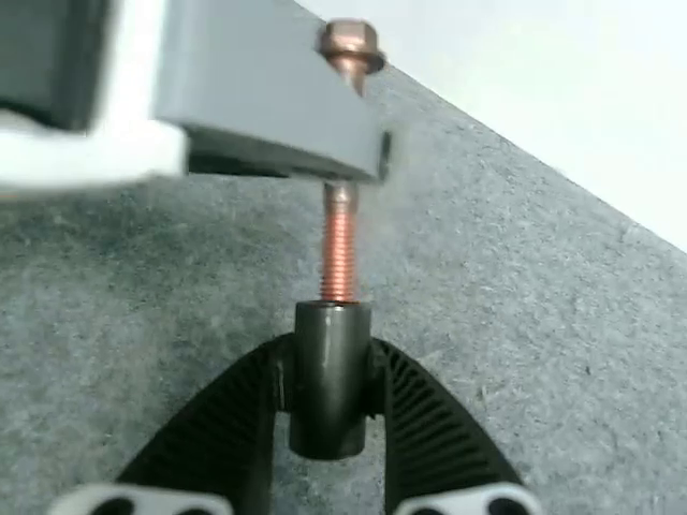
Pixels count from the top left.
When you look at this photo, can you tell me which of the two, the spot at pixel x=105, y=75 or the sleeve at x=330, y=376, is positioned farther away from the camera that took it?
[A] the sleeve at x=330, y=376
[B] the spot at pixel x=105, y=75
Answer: A
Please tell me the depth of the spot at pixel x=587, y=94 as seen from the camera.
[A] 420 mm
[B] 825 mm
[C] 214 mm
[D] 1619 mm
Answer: A
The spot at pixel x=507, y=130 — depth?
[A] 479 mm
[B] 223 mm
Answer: A
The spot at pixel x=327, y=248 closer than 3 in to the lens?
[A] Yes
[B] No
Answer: B
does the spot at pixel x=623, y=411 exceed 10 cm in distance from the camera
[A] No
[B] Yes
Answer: B
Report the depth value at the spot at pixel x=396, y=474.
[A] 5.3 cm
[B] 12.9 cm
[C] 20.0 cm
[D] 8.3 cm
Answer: D
